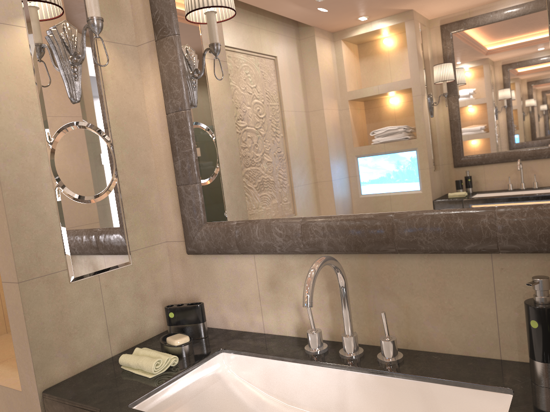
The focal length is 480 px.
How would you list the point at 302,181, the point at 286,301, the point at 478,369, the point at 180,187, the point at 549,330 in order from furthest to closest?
the point at 180,187, the point at 286,301, the point at 302,181, the point at 478,369, the point at 549,330

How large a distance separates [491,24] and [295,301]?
0.83m

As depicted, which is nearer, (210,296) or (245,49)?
(245,49)

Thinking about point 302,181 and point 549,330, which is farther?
point 302,181

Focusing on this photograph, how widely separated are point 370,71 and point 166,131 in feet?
2.31

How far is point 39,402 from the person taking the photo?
3.94 feet

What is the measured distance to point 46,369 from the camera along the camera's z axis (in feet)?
4.00

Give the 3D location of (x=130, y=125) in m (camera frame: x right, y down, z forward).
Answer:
(-0.45, -0.25, 1.49)

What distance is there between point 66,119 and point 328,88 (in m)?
0.72

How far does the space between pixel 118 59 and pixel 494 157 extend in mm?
1109

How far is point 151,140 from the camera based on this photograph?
155 centimetres

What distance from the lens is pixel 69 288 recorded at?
128 cm

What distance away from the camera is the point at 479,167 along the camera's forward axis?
1.00m

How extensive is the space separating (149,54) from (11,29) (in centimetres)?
41

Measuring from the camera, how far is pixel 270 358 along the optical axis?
1239 mm

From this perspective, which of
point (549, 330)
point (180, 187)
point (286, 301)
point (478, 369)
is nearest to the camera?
point (549, 330)

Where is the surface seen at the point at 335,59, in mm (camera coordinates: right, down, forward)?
(146, -351, 1142)

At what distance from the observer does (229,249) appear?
1390 millimetres

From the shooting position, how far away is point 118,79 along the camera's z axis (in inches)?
57.6

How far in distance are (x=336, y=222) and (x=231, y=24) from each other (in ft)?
1.99

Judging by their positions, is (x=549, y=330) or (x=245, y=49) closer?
(x=549, y=330)

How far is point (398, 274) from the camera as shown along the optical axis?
1153mm

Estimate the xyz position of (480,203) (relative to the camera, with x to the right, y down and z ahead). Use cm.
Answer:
(44, -1, 101)
